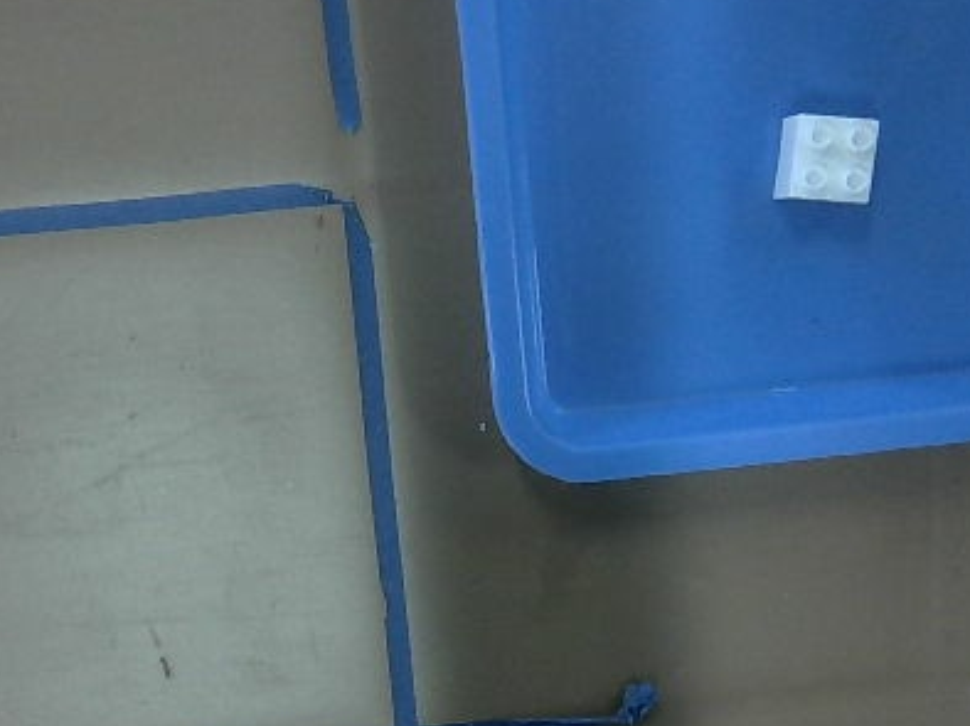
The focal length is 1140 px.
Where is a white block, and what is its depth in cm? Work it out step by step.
Pixel: (825, 151)
Endpoints: (782, 155), (872, 162)
Size in the image = sqrt((872 - 782)^2 + (162 - 155)^2) = 90 px
Actual size: about 3.6 cm
Distance = focal length * actual size / size in the image = 1140 * 3.6 / 90 = 45.6 cm
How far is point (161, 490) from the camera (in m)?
0.487
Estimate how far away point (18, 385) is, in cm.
47.7
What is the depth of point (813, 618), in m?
0.504
